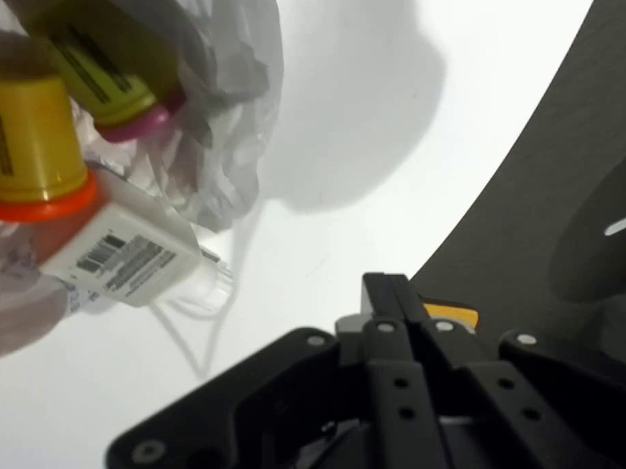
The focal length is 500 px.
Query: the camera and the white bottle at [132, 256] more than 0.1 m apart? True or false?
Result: true
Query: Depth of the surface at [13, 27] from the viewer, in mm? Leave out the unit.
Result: 199
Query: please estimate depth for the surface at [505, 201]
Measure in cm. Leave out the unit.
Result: 154
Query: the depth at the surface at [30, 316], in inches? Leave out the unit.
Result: 9
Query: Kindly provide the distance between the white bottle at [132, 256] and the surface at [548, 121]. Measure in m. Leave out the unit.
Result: 1.37
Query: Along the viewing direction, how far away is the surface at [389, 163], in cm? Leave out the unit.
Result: 34
